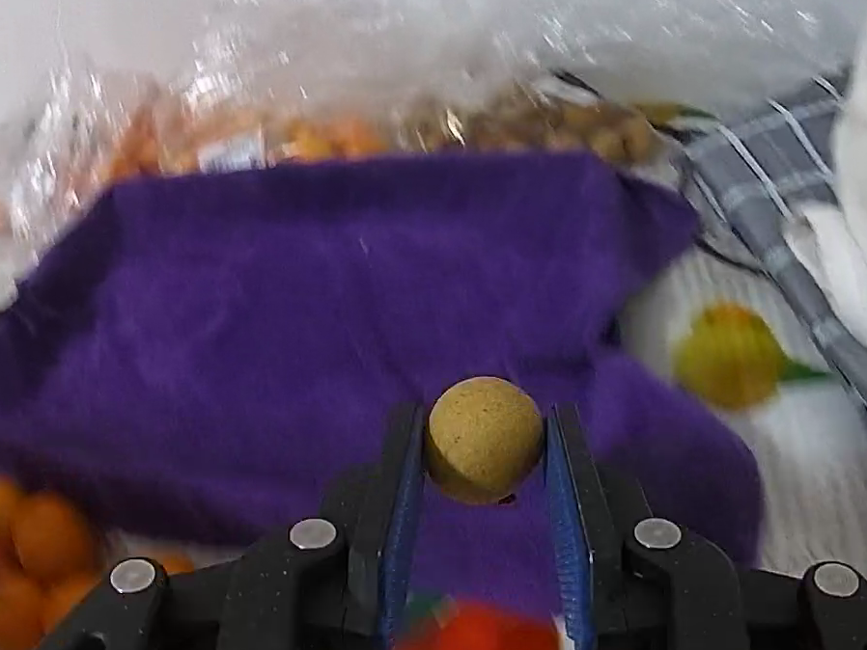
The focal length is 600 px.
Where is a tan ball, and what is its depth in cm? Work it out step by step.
Position in the image: (483, 451)
Opposite edges: (485, 376), (485, 503)
Apparent size = 503 - 376 = 127 px
True size ~ 2.5 cm
Distance from the camera = focal length * true size / apparent size = 600 * 2.5 / 127 = 11.8 cm
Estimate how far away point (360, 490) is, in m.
0.09
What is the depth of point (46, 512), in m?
0.18
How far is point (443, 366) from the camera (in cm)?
25.2
